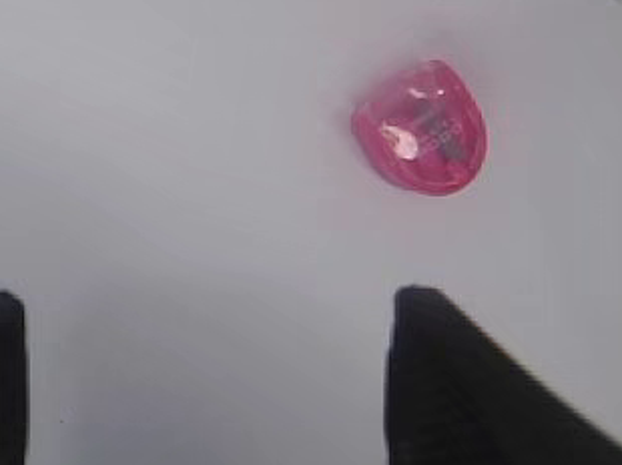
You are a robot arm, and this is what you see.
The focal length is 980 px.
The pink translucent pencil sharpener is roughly 0.04 m across.
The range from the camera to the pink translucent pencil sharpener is 0.32 m.
